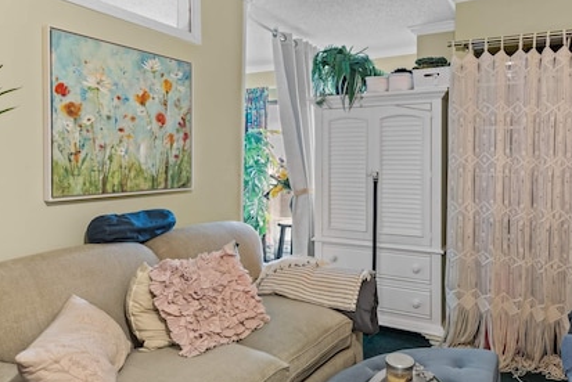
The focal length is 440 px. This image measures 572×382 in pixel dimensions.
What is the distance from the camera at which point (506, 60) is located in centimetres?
264

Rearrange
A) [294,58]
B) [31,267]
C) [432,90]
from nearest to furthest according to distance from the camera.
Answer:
[31,267] < [432,90] < [294,58]

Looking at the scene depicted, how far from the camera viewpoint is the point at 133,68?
94.2 inches

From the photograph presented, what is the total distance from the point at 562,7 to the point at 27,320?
3228 mm

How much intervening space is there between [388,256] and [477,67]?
1.51 meters

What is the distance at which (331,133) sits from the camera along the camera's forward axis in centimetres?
346

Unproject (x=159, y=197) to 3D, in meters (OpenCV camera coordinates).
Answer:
(-0.70, 0.03, 2.63)

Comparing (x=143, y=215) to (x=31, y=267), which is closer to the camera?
(x=31, y=267)

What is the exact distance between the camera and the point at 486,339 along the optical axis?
2796 mm

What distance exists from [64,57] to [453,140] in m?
2.30

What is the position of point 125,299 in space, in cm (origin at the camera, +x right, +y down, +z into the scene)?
(-68, 46, 204)

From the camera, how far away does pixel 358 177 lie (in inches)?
132

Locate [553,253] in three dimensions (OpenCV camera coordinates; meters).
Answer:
(1.68, 0.40, 2.56)

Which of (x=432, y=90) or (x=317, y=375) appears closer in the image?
(x=317, y=375)

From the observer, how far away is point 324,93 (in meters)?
3.49

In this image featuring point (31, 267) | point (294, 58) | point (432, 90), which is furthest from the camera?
point (294, 58)

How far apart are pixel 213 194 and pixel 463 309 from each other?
1845mm

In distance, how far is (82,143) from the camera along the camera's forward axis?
7.25 ft

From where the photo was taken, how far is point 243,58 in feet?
10.1

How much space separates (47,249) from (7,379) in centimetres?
72

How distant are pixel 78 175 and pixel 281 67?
6.49 feet

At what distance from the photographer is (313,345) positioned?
2.06 meters

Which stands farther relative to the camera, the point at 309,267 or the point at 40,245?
the point at 309,267
